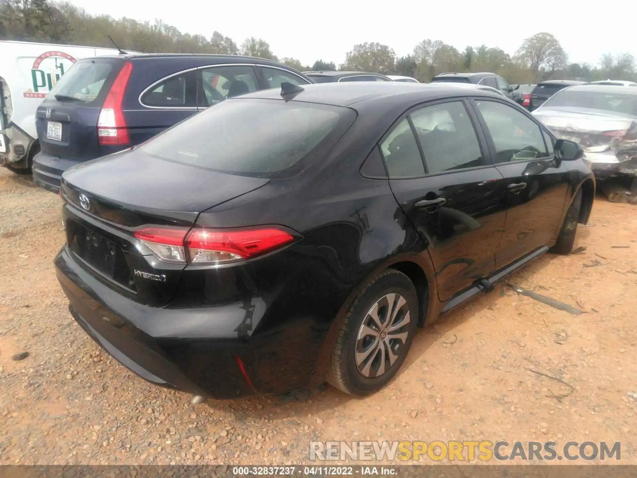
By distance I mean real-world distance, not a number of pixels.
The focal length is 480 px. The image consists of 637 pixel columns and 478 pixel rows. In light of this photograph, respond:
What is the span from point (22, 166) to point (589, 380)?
284 inches

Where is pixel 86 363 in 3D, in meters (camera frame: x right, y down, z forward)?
(-1.41, 0.75, 2.91)

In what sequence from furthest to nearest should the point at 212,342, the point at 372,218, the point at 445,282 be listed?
1. the point at 445,282
2. the point at 372,218
3. the point at 212,342

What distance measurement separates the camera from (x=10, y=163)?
22.0ft

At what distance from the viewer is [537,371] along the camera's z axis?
2955mm

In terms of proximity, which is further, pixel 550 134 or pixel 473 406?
pixel 550 134

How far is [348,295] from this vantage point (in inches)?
89.9

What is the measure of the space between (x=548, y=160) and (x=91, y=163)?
131 inches

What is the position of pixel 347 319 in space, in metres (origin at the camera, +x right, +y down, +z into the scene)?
(0.14, 0.39, 2.36)

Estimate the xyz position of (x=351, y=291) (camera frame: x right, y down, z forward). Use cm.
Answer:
(16, 25, 229)

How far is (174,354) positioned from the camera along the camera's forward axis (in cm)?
203

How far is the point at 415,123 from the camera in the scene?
9.22 feet

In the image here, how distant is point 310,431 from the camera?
2.47 metres

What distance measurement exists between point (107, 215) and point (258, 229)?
0.73 meters

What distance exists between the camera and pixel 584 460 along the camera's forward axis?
233 centimetres

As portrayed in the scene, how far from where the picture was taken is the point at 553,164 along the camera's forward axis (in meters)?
3.90

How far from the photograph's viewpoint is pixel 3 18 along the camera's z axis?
1153 inches

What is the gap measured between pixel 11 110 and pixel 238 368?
253 inches

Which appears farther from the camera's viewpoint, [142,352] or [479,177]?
[479,177]

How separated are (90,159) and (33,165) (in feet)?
3.41

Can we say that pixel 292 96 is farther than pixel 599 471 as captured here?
Yes

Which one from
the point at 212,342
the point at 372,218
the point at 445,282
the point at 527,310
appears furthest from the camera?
the point at 527,310

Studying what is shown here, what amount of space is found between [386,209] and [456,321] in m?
1.48
